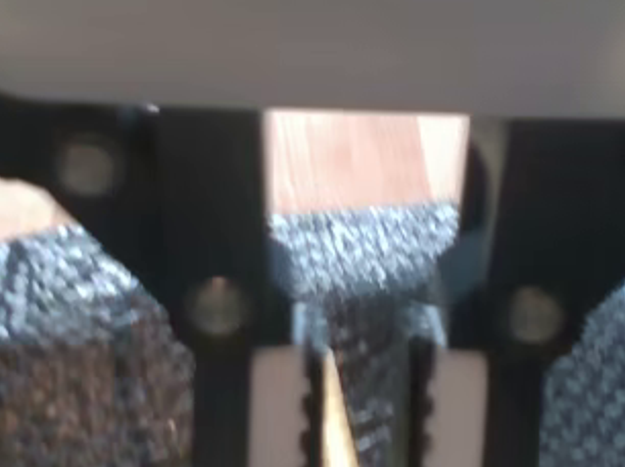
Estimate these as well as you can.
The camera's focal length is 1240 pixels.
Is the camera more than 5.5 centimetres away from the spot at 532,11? Yep
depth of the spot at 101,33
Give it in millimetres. Around 99 millimetres
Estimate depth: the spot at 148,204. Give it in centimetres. Around 13 centimetres
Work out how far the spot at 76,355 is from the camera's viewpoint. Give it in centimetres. Around 49 centimetres
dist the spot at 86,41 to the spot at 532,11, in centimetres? Around 4 centimetres
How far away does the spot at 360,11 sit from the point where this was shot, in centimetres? Around 10 centimetres
